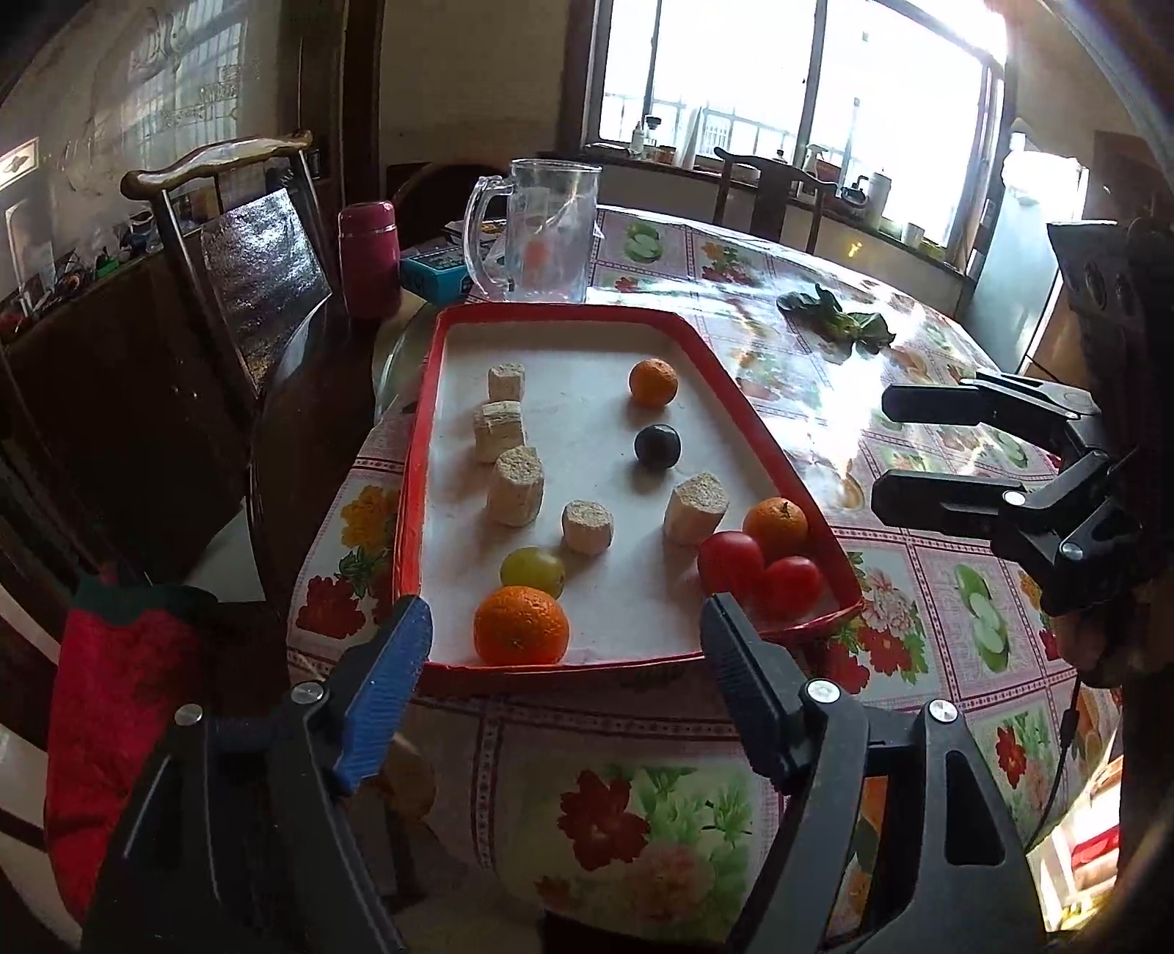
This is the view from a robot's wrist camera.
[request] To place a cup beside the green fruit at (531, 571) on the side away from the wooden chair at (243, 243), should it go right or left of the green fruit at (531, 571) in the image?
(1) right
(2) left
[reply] 1
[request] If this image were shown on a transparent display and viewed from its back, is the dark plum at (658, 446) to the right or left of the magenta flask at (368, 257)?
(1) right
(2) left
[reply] 2
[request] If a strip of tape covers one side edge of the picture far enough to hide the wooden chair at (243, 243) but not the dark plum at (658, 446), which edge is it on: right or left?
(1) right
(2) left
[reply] 2
